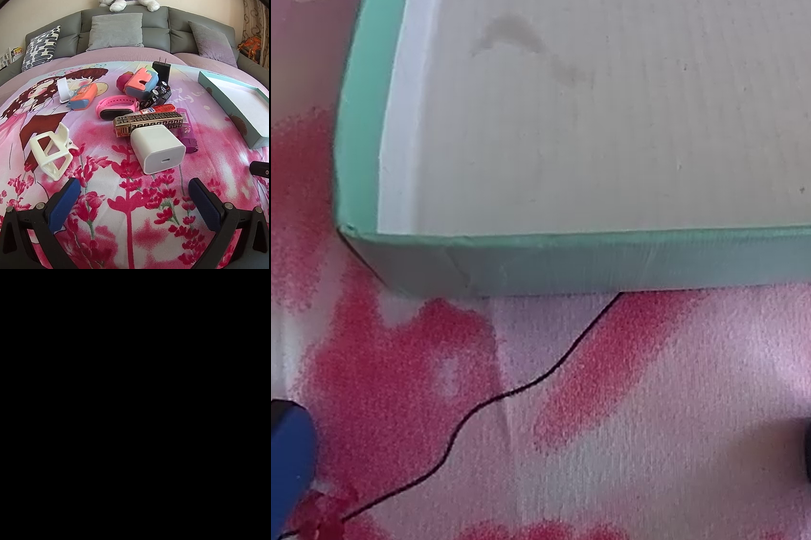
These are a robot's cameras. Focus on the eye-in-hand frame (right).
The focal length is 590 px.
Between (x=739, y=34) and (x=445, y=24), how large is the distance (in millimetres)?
77

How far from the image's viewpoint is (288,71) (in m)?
0.14

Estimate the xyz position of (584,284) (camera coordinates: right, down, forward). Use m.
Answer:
(0.008, 0.003, 0.107)

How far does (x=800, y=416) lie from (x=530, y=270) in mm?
59

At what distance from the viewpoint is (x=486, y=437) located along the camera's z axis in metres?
0.11

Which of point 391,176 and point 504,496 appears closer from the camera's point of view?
point 504,496

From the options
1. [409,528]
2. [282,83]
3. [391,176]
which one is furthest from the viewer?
[282,83]

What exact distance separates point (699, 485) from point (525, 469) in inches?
1.26

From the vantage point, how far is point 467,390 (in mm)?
110

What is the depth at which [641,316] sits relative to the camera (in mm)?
115

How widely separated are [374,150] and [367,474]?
6.2 centimetres

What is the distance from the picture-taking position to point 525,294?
113 millimetres

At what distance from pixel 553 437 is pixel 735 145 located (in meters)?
0.07

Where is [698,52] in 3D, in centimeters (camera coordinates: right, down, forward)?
(3.9, -5.3, 13.4)

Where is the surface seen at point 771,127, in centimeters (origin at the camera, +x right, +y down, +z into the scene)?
(5.3, -3.2, 12.6)

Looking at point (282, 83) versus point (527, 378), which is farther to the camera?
point (282, 83)

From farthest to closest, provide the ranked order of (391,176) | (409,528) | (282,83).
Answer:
(282,83), (391,176), (409,528)

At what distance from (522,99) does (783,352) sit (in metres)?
0.08

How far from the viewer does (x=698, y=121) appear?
0.419ft

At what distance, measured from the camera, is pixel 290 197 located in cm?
12.9

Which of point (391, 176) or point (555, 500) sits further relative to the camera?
point (391, 176)

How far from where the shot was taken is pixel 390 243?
3.57 inches

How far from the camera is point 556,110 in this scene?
0.13 metres
